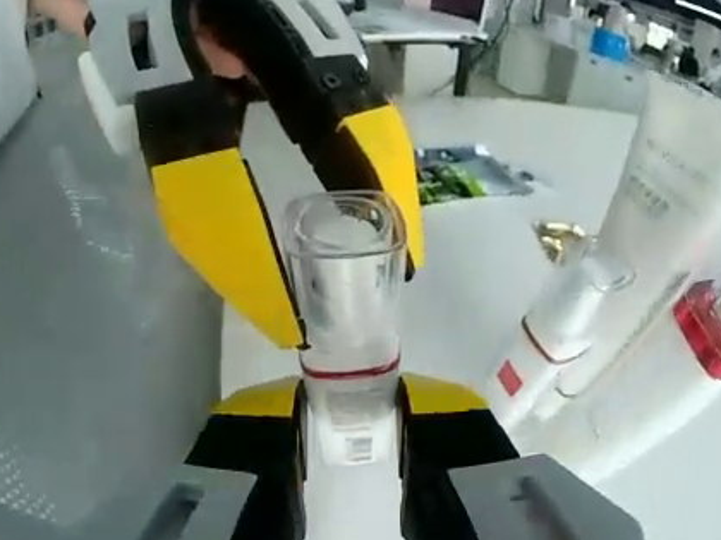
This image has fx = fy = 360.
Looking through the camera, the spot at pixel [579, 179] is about 0.42 m away.
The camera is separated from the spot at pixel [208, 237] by 0.08 m.
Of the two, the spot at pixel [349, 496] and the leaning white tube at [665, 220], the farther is the spot at pixel [349, 496].
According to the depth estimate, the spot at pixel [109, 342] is 0.21 m from the camera.
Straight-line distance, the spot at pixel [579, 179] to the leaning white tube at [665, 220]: 0.38 m.
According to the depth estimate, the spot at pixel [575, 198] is 0.38 m from the camera.
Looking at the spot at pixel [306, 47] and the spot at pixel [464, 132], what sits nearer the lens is the spot at pixel [306, 47].
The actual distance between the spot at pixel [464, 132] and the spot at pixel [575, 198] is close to 0.20 m.
